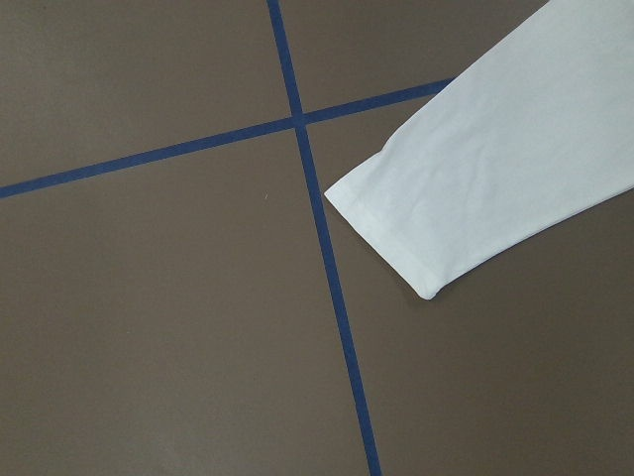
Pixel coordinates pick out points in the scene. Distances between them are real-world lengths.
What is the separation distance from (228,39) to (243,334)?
262 mm

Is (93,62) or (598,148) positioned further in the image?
(93,62)

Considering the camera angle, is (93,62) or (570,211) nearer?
(570,211)

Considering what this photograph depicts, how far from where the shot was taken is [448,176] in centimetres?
39.4

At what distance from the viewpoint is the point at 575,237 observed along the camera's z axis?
386mm

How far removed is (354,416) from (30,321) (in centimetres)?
30.8

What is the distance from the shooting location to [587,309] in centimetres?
38.5

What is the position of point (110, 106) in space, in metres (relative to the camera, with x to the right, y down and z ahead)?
(-0.188, -0.122, 0.418)

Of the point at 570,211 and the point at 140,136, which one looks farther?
the point at 140,136

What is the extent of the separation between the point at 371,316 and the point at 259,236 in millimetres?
121

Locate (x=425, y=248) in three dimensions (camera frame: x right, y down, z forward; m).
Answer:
(0.092, 0.007, 0.395)

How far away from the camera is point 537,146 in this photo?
1.273ft

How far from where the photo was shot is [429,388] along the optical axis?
15.59 inches

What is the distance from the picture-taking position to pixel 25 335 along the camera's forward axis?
0.425 metres

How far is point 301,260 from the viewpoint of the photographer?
404 mm

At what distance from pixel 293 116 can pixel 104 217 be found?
0.638ft

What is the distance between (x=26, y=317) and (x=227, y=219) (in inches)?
8.27

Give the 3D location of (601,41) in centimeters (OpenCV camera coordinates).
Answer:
(23.8, -16.7, 38.4)

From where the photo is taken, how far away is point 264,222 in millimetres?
407

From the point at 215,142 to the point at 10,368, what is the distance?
0.284 meters

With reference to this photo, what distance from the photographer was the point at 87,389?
0.420 m
